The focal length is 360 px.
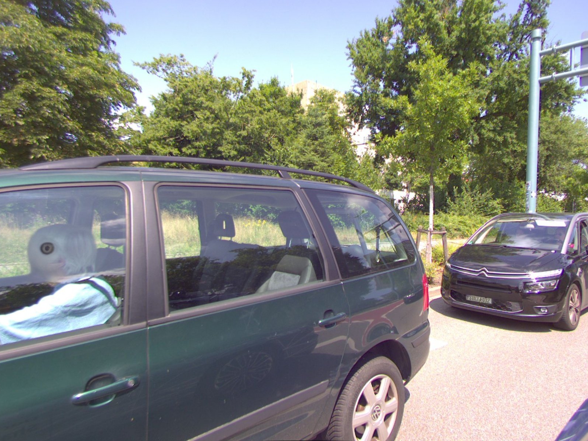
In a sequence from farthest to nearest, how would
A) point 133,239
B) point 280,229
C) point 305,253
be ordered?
point 305,253 > point 133,239 > point 280,229

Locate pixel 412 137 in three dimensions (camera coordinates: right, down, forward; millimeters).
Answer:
(2803, -1894, 8491)

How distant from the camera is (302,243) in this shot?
12.3 ft

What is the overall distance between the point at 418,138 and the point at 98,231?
8.39 m

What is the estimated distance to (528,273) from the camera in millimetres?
4749

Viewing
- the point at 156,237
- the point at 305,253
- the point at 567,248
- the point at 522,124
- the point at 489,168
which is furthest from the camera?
the point at 489,168

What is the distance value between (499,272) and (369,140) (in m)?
4.98

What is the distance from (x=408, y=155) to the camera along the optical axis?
8.99 metres

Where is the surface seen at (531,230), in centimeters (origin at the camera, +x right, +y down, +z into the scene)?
(457, 18, 685)

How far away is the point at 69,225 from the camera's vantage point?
1.57 metres

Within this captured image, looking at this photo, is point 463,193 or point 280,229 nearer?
point 280,229

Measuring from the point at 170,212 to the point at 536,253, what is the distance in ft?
17.3

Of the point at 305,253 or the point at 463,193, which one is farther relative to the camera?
the point at 463,193

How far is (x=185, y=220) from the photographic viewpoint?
165cm

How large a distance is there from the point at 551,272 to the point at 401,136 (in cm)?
482

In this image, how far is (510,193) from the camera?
2785cm

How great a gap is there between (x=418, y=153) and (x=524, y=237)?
299 centimetres

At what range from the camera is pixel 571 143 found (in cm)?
3288

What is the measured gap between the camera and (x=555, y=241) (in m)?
6.35

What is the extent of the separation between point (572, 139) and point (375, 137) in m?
32.8

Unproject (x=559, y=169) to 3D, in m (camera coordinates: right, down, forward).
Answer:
(23.40, -4.32, 31.30)

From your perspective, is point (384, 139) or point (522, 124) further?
point (522, 124)

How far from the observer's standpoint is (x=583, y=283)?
511 centimetres
